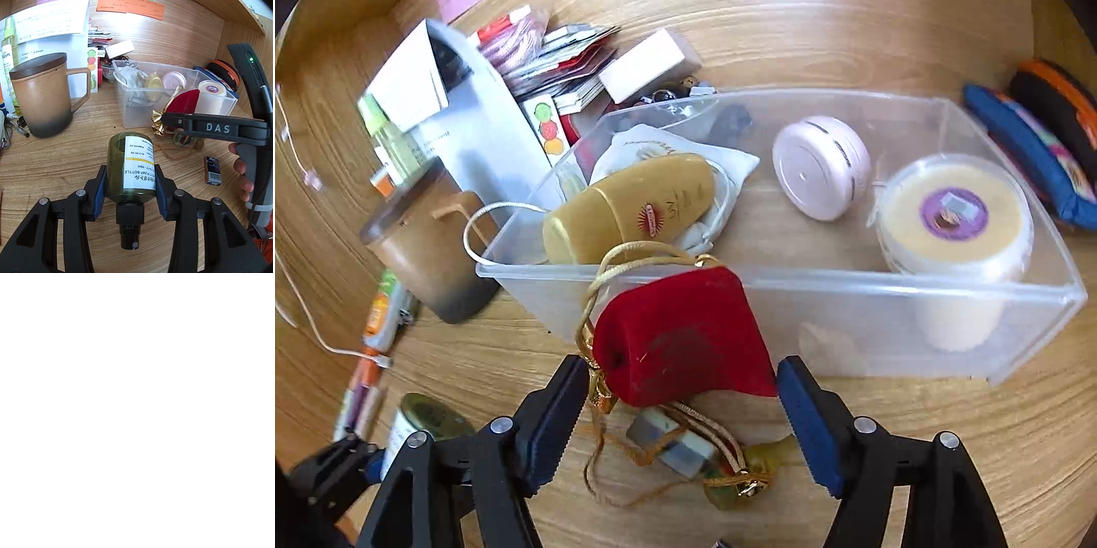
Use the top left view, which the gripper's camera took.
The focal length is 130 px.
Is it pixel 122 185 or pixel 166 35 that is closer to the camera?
pixel 122 185

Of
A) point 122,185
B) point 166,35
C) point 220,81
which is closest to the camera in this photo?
point 122,185

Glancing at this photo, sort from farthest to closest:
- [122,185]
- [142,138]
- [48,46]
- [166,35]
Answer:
[166,35] → [48,46] → [142,138] → [122,185]

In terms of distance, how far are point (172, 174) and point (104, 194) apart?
0.103m

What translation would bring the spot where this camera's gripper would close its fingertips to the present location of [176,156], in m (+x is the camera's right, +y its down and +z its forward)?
(0.066, -0.004, 0.055)

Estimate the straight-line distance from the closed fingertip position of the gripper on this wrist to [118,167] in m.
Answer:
0.042

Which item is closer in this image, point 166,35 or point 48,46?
point 48,46

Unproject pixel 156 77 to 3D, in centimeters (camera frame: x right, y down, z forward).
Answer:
(2.9, -8.6, 17.2)

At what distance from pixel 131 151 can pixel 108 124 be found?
0.126m

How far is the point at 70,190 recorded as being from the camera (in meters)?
0.125

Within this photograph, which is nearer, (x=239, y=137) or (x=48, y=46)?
(x=239, y=137)

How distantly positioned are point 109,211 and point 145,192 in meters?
0.064

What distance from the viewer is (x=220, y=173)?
16.2cm

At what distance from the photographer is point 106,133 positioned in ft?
0.644

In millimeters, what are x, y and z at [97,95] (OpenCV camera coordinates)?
(-89, -96, 277)

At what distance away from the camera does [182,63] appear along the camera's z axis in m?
0.433

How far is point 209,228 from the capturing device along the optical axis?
0.054m

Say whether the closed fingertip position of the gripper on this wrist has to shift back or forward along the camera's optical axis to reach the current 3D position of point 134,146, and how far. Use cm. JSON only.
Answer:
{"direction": "back", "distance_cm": 3.1}

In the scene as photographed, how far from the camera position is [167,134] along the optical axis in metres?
0.216

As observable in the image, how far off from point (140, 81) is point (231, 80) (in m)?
0.387

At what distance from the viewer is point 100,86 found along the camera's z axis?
1.003ft

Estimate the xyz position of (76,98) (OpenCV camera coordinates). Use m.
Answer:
(-0.134, -0.086, 0.259)

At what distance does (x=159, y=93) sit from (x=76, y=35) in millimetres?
191

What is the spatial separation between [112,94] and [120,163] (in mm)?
229

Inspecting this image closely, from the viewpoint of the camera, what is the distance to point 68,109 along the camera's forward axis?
6.93 inches

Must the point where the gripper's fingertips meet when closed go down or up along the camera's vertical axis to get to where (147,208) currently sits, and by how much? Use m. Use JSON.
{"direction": "down", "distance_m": 0.045}

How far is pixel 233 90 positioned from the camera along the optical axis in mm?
379
